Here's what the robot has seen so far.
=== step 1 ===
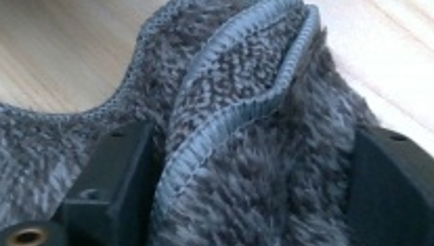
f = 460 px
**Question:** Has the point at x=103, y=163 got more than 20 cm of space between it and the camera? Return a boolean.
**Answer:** False

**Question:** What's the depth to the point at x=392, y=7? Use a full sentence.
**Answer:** The point at x=392, y=7 lies at roughly 13.8 cm from the camera.

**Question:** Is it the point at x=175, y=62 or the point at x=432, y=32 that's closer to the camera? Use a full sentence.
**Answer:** Looking at the point at x=175, y=62 and the point at x=432, y=32, the camera sits closer to the point at x=175, y=62.

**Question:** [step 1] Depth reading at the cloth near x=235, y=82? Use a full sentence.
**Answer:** Looking through the camera, the cloth near x=235, y=82 is about 8.7 cm away.

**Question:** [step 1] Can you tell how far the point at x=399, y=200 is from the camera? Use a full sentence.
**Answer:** Looking through the camera, the point at x=399, y=200 is about 7.6 cm away.

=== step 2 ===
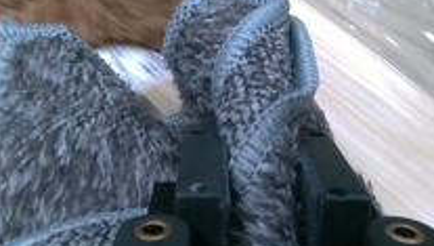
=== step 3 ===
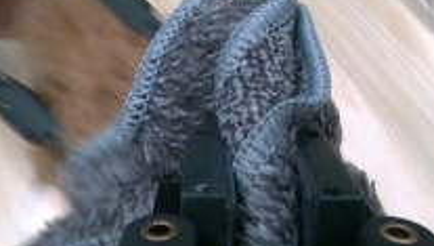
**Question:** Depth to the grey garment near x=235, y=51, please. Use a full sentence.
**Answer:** Relative to the camera, the grey garment near x=235, y=51 sits at a depth of 10.8 cm.

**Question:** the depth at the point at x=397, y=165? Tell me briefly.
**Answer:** The camera depth at the point at x=397, y=165 is 26.0 cm.

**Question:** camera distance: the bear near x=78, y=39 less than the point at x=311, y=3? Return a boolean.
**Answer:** True

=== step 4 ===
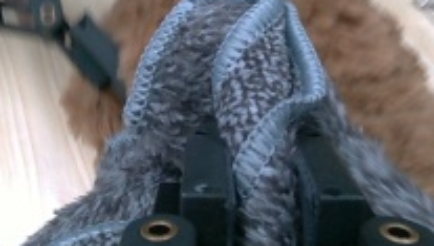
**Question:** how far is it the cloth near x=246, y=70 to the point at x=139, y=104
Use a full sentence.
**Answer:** The distance from the cloth near x=246, y=70 to the point at x=139, y=104 is 3.3 cm.

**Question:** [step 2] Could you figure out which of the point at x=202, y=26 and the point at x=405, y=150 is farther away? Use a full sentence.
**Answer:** Between the point at x=202, y=26 and the point at x=405, y=150, the one lying at greater depth is the point at x=405, y=150.

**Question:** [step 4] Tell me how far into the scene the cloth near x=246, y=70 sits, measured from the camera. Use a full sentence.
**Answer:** The cloth near x=246, y=70 appears at a camera distance of 10.8 cm.

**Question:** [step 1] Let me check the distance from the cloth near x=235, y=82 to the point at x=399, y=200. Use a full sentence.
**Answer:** The actual distance between the cloth near x=235, y=82 and the point at x=399, y=200 is close to 3.5 cm.

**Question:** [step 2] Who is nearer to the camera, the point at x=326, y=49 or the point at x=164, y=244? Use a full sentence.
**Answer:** Comparing the point at x=326, y=49 with the point at x=164, y=244, the nearer to the camera is the point at x=164, y=244.

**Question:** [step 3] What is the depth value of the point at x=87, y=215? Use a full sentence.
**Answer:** The distance between the camera and the point at x=87, y=215 comes out to 10.2 cm.

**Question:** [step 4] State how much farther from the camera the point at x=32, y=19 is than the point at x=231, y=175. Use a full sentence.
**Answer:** The point at x=32, y=19 sits deeper in the scene than the point at x=231, y=175, by 6.2 cm.

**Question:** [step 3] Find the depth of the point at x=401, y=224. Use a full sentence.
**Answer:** The z-distance from the camera to the point at x=401, y=224 is 7.1 cm.

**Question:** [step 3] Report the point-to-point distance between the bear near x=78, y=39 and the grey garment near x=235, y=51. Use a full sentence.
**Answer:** In the real scene, the bear near x=78, y=39 and the grey garment near x=235, y=51 are separated by 8.3 cm, point to point.

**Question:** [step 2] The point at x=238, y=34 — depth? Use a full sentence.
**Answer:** Measured from the camera, the point at x=238, y=34 is 10.7 cm away.

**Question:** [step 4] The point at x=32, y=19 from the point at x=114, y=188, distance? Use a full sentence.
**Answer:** Taking depth into account, the point at x=32, y=19 and the point at x=114, y=188 are 7.3 cm apart.

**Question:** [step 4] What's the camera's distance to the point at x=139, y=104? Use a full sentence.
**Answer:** The point at x=139, y=104 has a depth from the camera of 12.4 cm.

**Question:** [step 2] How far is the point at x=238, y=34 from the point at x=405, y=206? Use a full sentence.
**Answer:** The Euclidean distance from the point at x=238, y=34 to the point at x=405, y=206 measures 13.6 cm.

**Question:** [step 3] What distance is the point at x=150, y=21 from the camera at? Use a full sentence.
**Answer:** The camera is separated from the point at x=150, y=21 by 16.5 cm.

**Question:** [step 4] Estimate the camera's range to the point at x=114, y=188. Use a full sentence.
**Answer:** The estimated depth of the point at x=114, y=188 from the camera is 10.7 cm.

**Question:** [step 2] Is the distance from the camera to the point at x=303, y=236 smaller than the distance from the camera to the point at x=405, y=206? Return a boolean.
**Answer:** True

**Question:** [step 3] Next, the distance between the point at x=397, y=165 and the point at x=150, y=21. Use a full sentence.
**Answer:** The distance separating the point at x=397, y=165 and the point at x=150, y=21 is roughly 17.0 cm.

